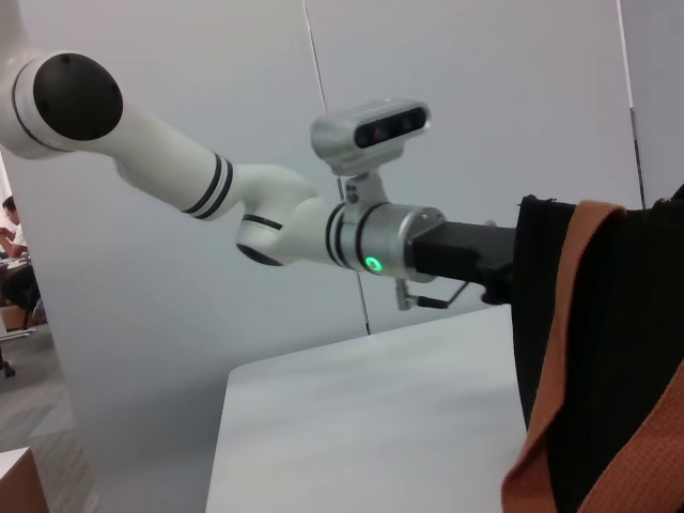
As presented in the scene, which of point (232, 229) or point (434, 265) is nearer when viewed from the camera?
point (434, 265)

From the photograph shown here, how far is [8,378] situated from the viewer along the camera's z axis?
342.0 centimetres

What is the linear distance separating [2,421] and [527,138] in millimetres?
2698

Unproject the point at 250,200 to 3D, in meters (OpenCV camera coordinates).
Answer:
(-0.086, -0.050, 0.564)

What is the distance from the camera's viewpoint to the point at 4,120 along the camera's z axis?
443 millimetres

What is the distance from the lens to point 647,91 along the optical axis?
0.835m

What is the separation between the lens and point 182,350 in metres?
0.813

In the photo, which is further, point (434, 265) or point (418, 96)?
point (418, 96)

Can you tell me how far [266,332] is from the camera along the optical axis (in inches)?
32.54

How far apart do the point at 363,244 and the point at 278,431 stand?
0.204 m

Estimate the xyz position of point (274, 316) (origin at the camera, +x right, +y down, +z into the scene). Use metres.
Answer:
(-0.096, 0.075, 0.825)

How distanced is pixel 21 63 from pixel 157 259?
0.375 m

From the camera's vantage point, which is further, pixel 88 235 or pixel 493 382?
pixel 88 235

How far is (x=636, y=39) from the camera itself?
829 mm

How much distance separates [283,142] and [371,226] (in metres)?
0.325

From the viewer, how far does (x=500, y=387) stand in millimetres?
601

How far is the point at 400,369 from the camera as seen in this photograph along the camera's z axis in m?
0.695

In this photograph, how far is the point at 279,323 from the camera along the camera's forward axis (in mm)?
828

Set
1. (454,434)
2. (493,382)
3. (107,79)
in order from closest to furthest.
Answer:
(107,79) < (454,434) < (493,382)

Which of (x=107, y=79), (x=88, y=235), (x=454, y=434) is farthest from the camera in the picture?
(x=88, y=235)

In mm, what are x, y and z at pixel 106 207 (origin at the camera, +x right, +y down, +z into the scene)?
(-288, -59, 771)

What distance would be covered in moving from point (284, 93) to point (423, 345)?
1.129ft

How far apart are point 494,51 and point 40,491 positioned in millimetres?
1090
